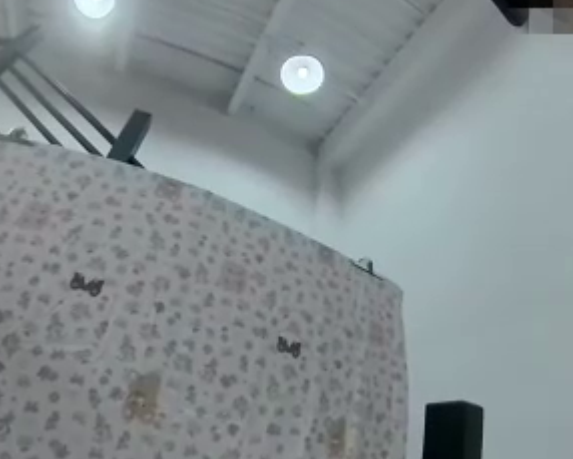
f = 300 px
Estimate the distance between the camera and pixel (289, 445). Use cm. Reply in plain English. 67.8 centimetres, roughly.
What's the range from the camera to pixel (381, 321), in cm? Reply in plain English. Looks like 114.3 centimetres.
Given 140 centimetres, is pixel (329, 269) nearer the camera than that? yes
Which has the larger depth value, pixel (133, 431) or pixel (261, 369)? Reply in plain English. It's pixel (261, 369).
Work out how far pixel (281, 167) is from pixel (329, 269). Use cm. Reply in plain English. Just about 361.7 centimetres.
